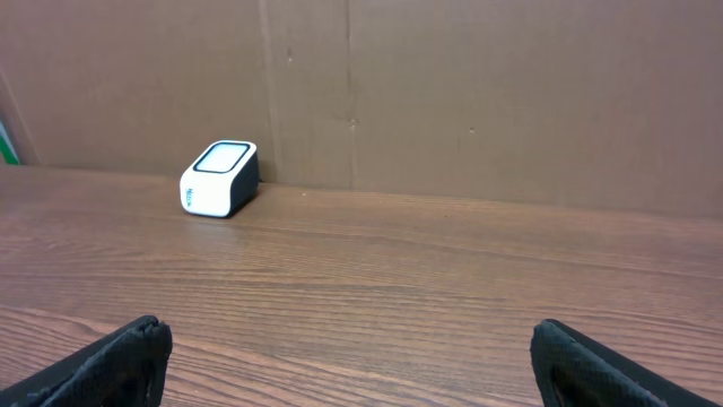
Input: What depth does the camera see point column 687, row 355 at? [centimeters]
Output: 31.4 centimeters
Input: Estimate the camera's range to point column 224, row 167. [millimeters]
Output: 567 millimeters
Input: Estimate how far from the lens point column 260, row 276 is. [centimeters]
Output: 43.0 centimeters
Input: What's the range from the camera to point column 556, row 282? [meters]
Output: 0.410 meters
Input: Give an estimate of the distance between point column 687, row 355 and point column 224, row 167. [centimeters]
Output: 58.3 centimeters
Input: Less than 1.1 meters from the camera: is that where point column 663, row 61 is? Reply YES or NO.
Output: YES
